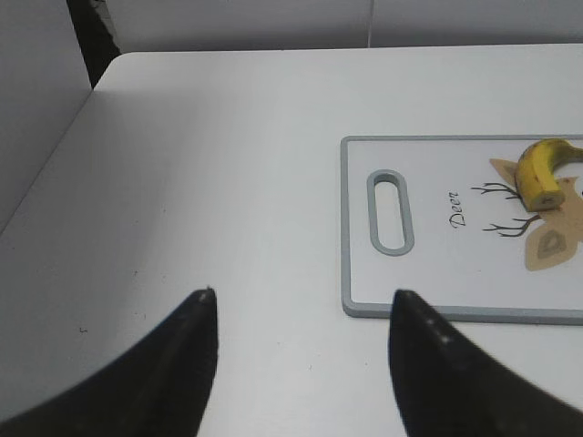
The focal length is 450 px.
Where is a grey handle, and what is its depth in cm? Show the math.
Pixel: (392, 177)
Opposite edges: (369, 215), (409, 210)
Size in the image = sqrt((409 - 369)**2 + (215 - 210)**2) = 40 px
Physical size ~ 4.1 cm
Depth = focal length * physical size / size in the image = 450 * 4.1 / 40 = 46.1 cm
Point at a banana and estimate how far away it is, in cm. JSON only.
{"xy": [539, 190], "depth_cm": 41.6}
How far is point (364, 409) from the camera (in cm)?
33.0
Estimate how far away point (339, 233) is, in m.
0.44
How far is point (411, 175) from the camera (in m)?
0.48
